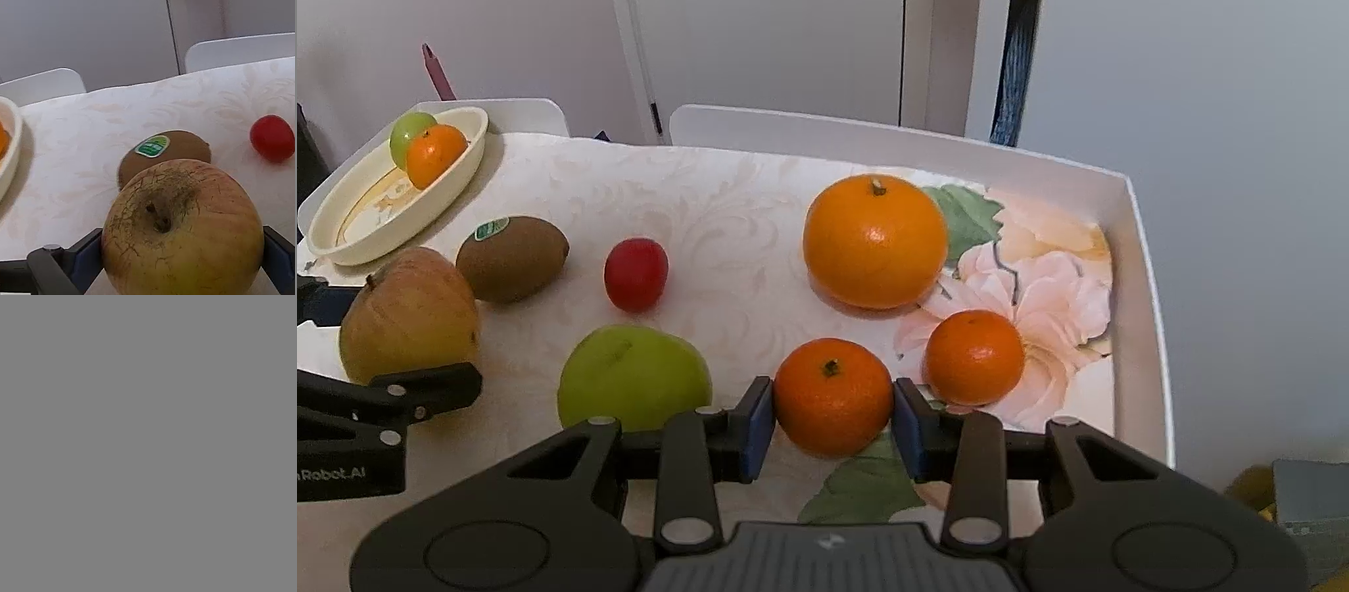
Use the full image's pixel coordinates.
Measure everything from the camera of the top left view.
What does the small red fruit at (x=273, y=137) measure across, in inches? 1.2
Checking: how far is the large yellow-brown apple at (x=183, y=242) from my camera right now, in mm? 109
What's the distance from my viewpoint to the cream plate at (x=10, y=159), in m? 0.216
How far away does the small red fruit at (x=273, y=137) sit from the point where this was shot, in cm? 21.2
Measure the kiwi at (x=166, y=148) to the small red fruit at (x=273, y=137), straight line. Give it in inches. 2.9
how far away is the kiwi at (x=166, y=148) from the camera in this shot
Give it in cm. 19.3
